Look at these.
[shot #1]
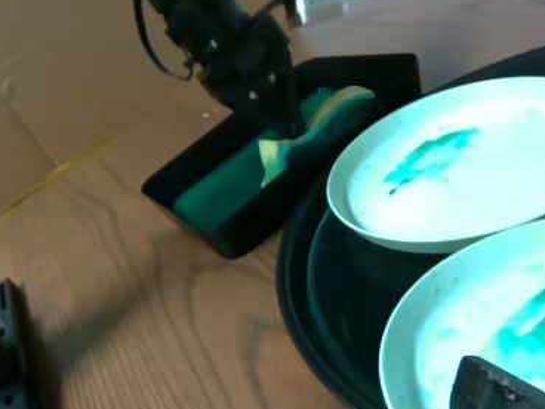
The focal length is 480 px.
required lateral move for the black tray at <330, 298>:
Right
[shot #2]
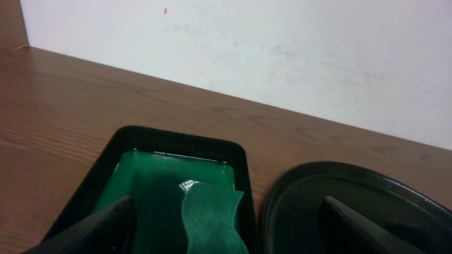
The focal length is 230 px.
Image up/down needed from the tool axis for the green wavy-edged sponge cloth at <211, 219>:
Down
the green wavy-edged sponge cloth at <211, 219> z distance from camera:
248 millimeters
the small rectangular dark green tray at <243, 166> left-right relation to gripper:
Right
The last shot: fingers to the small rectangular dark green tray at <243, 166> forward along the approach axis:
205 millimeters
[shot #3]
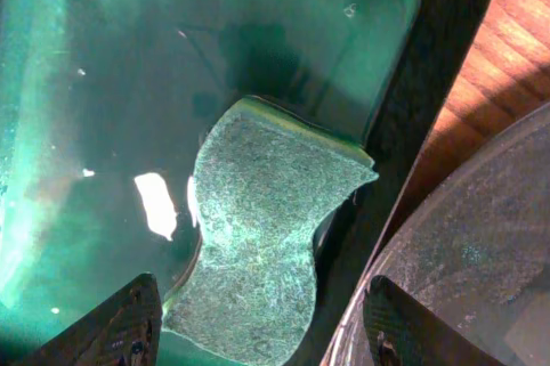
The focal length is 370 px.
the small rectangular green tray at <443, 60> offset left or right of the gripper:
70 millimeters to the right
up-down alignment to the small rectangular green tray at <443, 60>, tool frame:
45 millimeters up
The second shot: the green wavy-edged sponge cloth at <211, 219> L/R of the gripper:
Left
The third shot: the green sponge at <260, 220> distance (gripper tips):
65 millimeters
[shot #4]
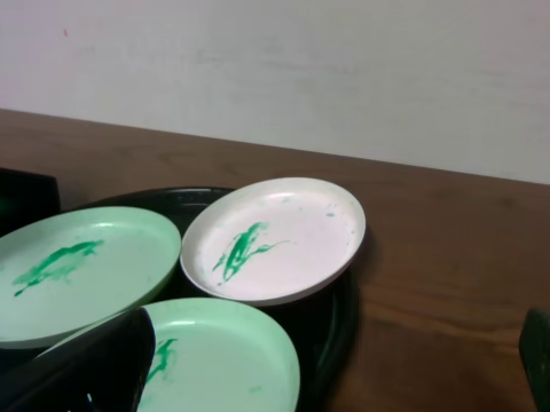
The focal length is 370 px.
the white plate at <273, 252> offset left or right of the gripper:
59 millimeters to the left
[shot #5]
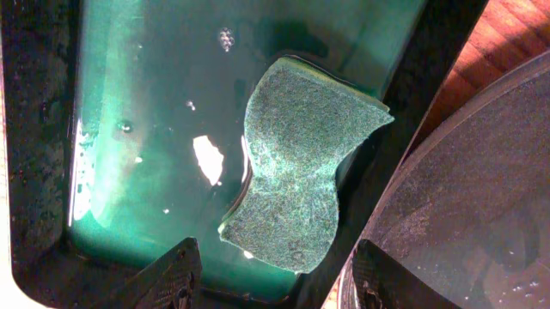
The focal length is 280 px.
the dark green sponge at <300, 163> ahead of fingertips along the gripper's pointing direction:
64 millimeters
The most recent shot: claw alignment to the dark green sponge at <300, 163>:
13 millimeters to the right and 1 millimeter up
